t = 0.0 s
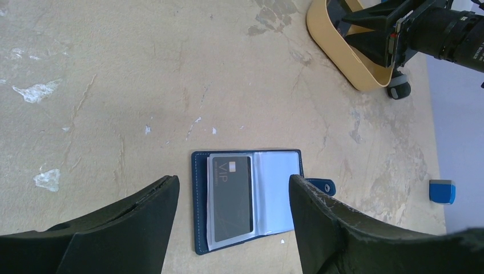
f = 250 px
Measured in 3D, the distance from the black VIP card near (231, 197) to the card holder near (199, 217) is 3.8cm.
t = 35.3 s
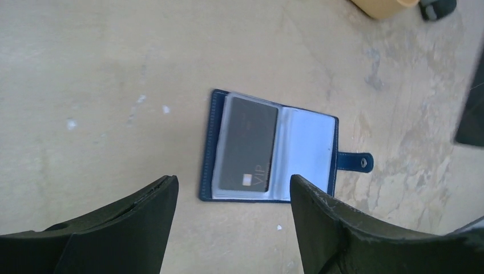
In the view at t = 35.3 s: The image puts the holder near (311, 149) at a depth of 26.4cm.
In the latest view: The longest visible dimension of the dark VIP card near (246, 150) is 8.5cm.
